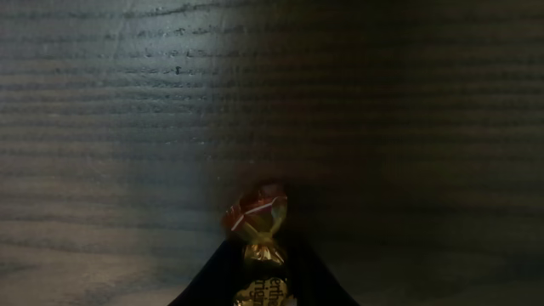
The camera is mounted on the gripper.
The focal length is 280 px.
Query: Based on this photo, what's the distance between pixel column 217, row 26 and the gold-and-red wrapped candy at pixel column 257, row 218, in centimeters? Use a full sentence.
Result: Taking depth into account, pixel column 217, row 26 and the gold-and-red wrapped candy at pixel column 257, row 218 are 5.1 cm apart.
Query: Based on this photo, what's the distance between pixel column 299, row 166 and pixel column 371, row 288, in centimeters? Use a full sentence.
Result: Taking depth into account, pixel column 299, row 166 and pixel column 371, row 288 are 5.5 cm apart.
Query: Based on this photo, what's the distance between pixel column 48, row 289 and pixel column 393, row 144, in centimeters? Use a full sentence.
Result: Taking depth into account, pixel column 48, row 289 and pixel column 393, row 144 are 13.1 cm apart.
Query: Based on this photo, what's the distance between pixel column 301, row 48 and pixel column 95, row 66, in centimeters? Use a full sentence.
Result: Taking depth into account, pixel column 301, row 48 and pixel column 95, row 66 are 5.4 cm apart.
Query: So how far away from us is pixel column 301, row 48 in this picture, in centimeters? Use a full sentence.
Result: The z-distance from the camera to pixel column 301, row 48 is 7.1 cm.
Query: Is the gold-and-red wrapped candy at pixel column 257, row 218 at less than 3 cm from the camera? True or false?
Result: False.
